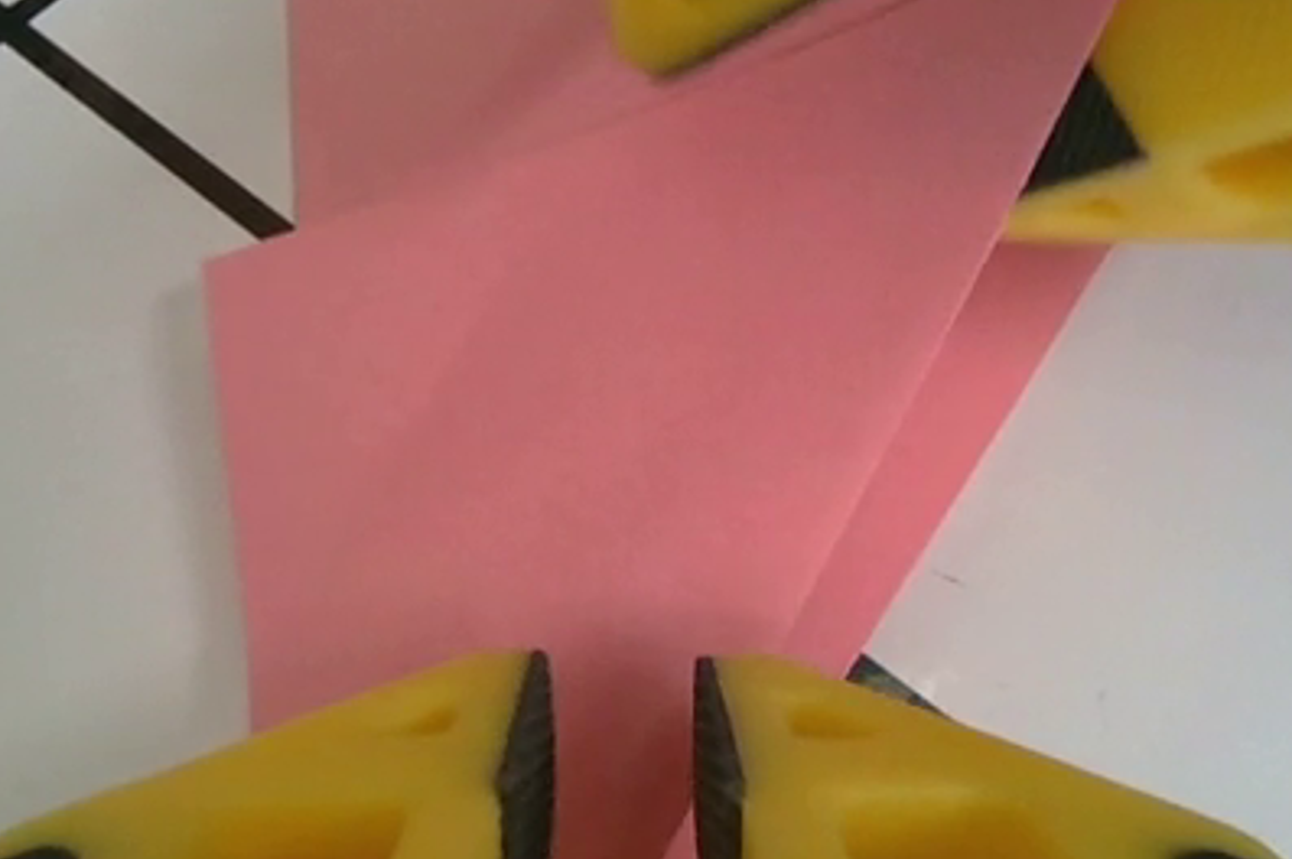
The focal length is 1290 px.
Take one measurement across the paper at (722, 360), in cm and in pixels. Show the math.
True size ≈ 8.6 cm
Edge pixels: (223, 262), (1002, 416)
Apparent size = sqrt((1002 - 223)^2 + (416 - 262)^2) = 794 px
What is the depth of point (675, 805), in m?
0.106
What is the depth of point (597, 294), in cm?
12.2
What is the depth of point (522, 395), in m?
0.120
